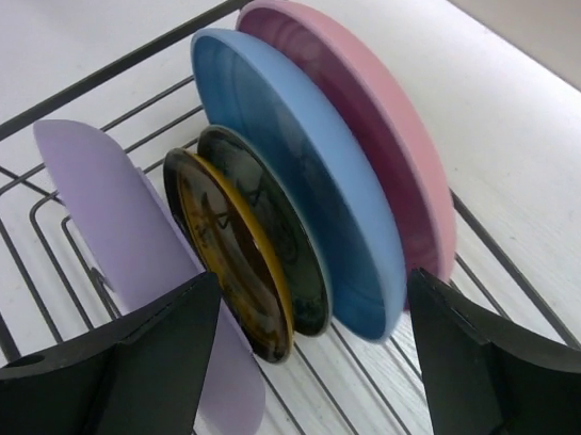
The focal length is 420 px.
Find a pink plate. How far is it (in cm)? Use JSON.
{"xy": [358, 115], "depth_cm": 17.4}
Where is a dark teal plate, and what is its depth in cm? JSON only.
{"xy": [264, 216], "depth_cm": 21.4}
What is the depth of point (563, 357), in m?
0.071
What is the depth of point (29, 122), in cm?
37.5
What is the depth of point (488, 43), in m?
0.407
